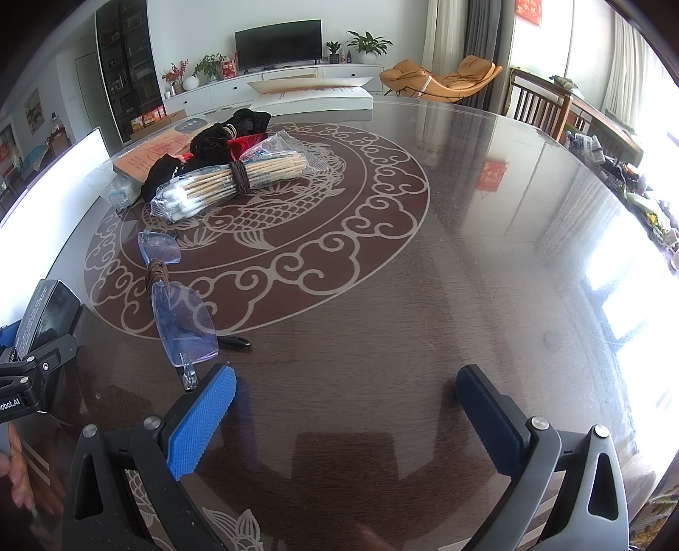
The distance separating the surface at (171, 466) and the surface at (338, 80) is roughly 545 mm.
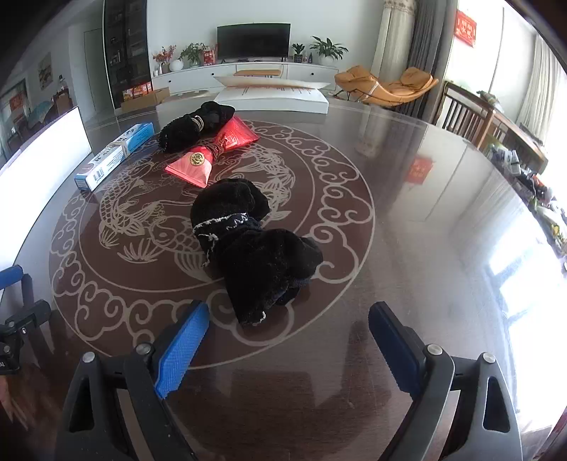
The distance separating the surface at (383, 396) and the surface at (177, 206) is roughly 206 mm.
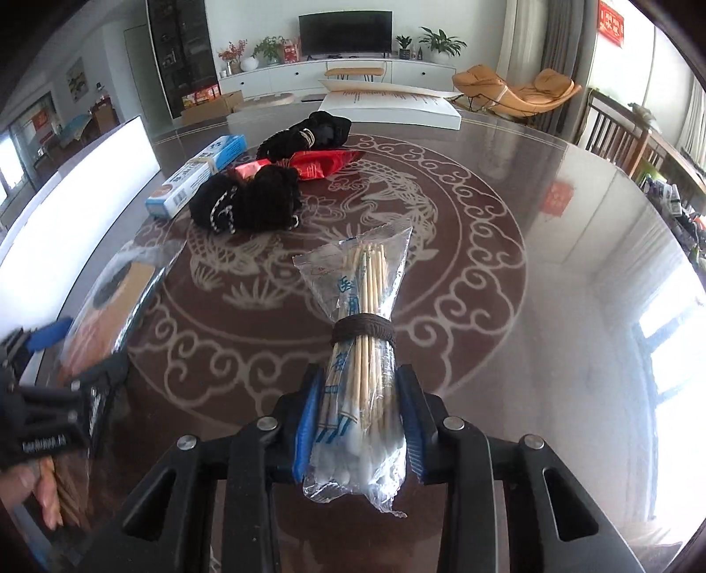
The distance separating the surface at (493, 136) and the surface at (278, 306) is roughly 400 mm.
